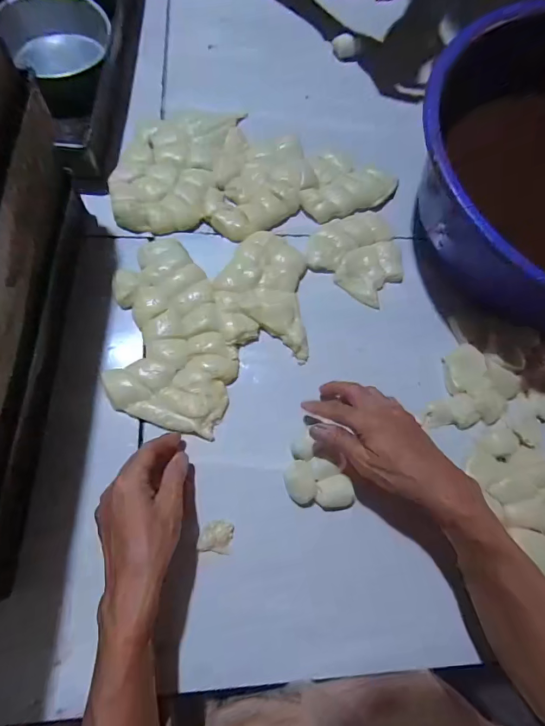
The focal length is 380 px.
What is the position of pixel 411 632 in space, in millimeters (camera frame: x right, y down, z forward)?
(137, 266, 378)

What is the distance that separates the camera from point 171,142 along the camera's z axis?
52.1 centimetres

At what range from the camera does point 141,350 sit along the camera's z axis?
1.428 feet

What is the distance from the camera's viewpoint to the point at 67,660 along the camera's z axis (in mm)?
351

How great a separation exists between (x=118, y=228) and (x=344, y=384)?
1.126 feet

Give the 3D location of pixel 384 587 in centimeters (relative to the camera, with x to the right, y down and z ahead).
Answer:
(11.6, 23.3, 39.6)

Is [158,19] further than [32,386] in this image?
Yes

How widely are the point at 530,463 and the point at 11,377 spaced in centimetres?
54.1

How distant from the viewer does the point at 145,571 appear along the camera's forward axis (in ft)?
0.983

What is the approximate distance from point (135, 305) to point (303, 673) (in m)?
0.427

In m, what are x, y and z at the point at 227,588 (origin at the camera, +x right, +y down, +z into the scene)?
(-0.048, 0.240, 0.406)

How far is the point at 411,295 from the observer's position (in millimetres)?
499

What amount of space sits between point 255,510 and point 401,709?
213 millimetres

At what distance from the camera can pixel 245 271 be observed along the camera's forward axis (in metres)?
0.469

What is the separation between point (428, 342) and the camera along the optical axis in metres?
0.480

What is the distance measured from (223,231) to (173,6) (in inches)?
16.80

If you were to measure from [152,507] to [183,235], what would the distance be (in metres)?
0.330

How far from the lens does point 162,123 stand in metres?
0.535

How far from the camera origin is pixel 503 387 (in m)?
0.461

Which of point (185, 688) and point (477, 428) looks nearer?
point (185, 688)

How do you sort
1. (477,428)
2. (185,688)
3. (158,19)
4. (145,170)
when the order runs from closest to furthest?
1. (185,688)
2. (477,428)
3. (145,170)
4. (158,19)

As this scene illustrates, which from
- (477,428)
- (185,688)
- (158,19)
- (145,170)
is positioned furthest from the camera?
(158,19)
